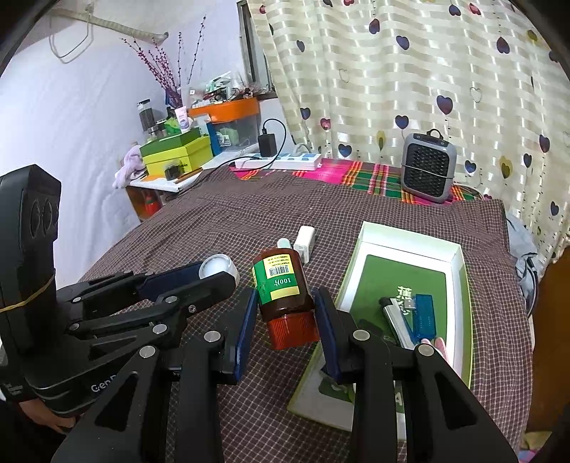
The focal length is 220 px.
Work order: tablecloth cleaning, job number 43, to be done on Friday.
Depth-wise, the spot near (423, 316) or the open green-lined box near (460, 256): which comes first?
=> spot near (423, 316)
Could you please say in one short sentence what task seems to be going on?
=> A gripper seems to be picking up or moving a small bottle above a table.
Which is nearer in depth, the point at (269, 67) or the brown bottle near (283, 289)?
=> brown bottle near (283, 289)
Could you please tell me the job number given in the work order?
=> Job number 43
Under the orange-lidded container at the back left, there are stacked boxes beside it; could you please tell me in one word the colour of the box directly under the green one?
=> Yellow
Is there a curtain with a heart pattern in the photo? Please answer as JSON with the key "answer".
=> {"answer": "yes"}
